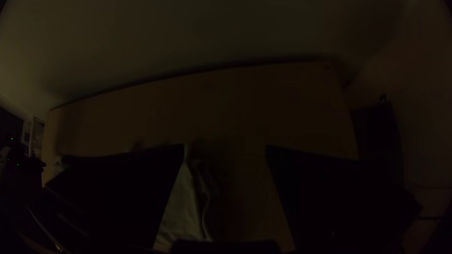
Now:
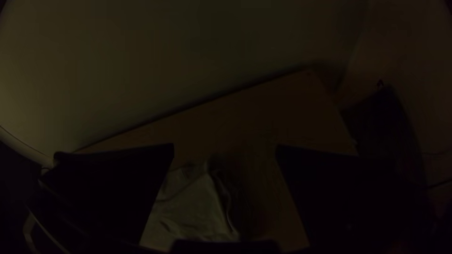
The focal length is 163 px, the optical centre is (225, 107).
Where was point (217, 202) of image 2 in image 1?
[192, 200]
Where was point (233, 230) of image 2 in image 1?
[207, 234]
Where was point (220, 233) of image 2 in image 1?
[191, 234]
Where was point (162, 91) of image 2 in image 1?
[148, 51]
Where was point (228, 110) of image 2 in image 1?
[224, 88]
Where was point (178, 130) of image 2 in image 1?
[160, 102]
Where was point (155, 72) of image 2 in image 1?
[142, 26]
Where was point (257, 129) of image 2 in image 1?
[257, 118]
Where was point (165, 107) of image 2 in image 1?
[149, 71]
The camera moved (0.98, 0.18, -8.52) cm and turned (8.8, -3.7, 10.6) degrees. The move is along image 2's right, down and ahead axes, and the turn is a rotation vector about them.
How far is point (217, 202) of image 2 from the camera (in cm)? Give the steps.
Same point in image 1: (192, 200)
Lens distortion: too large to triangulate
Estimated depth ≈ 31.3 cm
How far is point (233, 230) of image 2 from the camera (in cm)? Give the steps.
Same point in image 1: (207, 234)
Lens distortion: too large to triangulate
Estimated depth ≈ 27.8 cm
